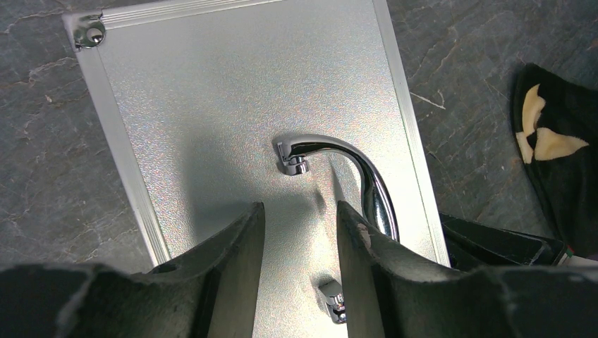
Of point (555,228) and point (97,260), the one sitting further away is point (555,228).
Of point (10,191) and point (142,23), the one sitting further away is point (10,191).
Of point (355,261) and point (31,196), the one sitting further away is point (31,196).
